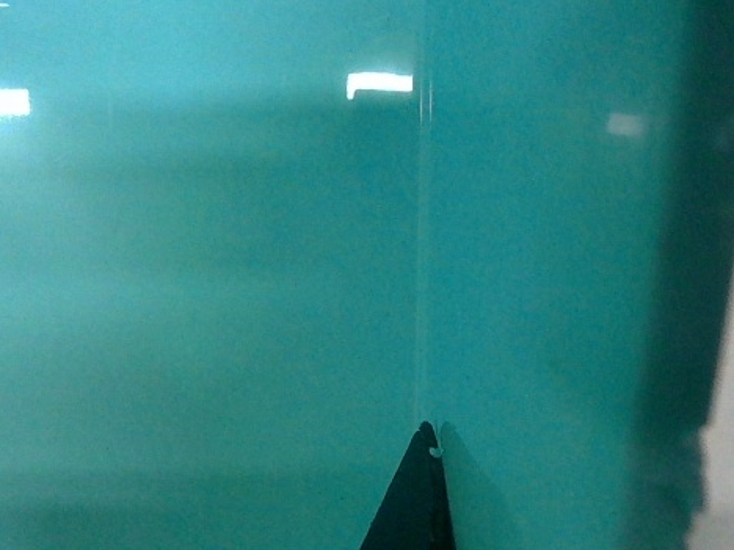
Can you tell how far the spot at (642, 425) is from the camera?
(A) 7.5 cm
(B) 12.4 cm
(A)
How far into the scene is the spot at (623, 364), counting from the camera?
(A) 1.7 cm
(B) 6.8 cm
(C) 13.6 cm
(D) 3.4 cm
(B)
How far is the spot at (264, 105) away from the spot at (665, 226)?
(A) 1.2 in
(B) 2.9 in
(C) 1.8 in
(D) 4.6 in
(B)
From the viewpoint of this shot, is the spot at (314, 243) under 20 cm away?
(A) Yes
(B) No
(A)
